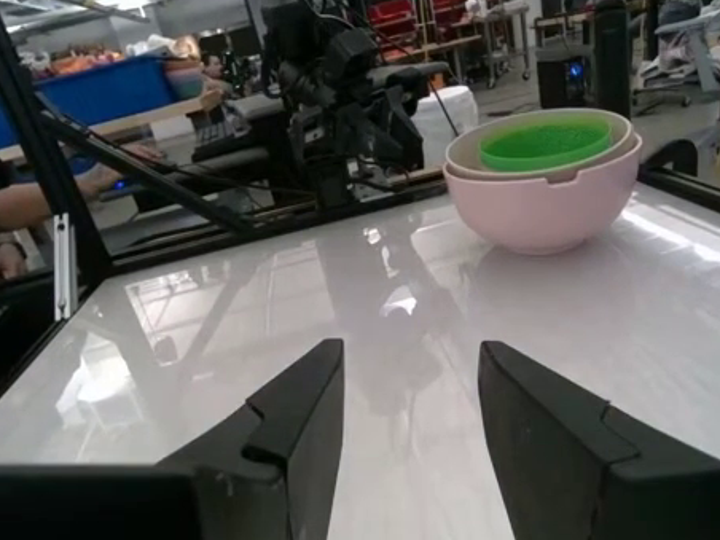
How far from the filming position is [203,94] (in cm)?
192.1

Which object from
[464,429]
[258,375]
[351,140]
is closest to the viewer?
[464,429]

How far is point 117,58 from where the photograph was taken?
179.7 cm

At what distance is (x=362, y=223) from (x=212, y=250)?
0.768 ft

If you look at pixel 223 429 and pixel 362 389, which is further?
pixel 362 389

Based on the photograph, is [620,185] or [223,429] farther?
[620,185]

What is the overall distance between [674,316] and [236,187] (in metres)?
0.866

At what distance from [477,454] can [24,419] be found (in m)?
0.405

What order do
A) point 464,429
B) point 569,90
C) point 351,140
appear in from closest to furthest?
point 464,429, point 351,140, point 569,90

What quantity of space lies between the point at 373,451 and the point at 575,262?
0.291m

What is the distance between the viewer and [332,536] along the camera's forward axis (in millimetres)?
286

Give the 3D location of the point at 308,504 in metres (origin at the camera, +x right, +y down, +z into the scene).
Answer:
(-0.007, 0.032, 0.069)

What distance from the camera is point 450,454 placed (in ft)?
1.050

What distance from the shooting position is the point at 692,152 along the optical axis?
0.659 m

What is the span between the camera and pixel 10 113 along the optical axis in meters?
0.621

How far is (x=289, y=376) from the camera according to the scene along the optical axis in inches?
3.32

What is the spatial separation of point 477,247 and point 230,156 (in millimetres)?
678

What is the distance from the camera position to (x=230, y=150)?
3.637 feet

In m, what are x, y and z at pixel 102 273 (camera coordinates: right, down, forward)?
(-0.384, 0.005, 0.764)

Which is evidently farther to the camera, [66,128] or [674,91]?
[674,91]

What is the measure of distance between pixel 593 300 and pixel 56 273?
0.636m

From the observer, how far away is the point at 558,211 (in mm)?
465

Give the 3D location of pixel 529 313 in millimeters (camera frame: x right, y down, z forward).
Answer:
(146, 37, 443)
